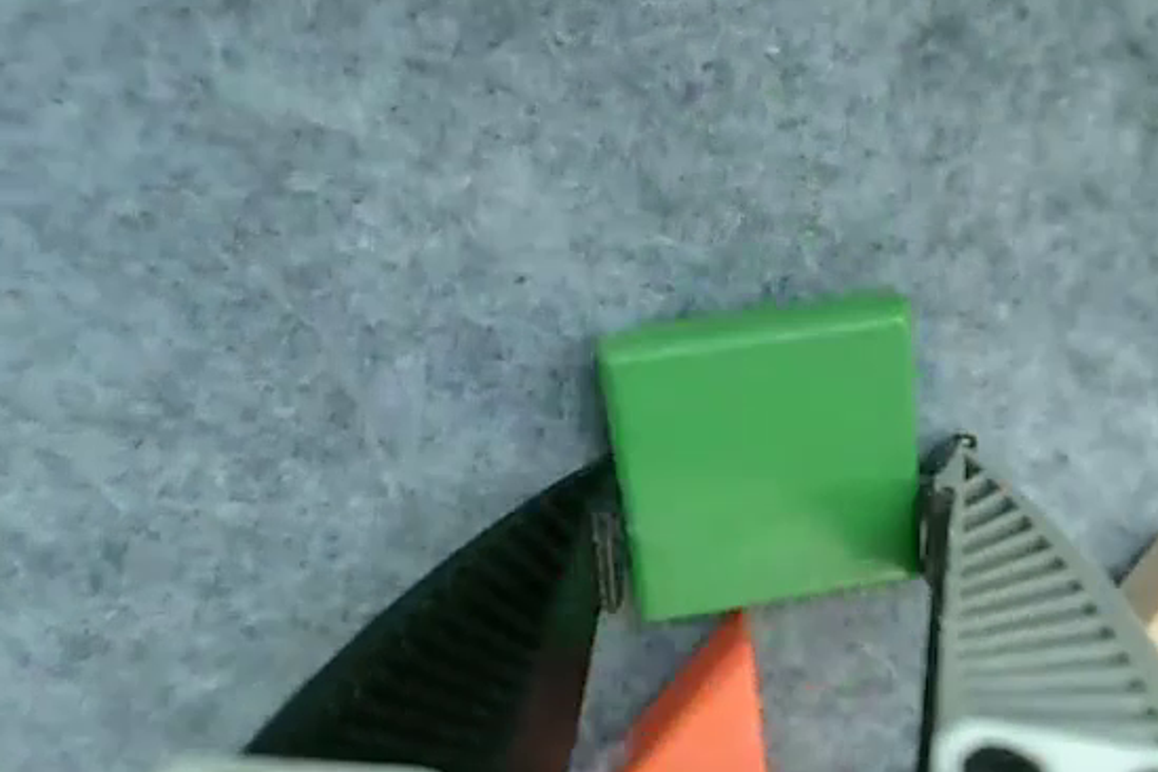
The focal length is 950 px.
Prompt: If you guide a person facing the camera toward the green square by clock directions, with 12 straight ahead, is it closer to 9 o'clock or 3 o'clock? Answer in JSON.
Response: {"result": "9 o'clock"}

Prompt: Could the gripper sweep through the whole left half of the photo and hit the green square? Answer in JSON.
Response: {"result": "no"}

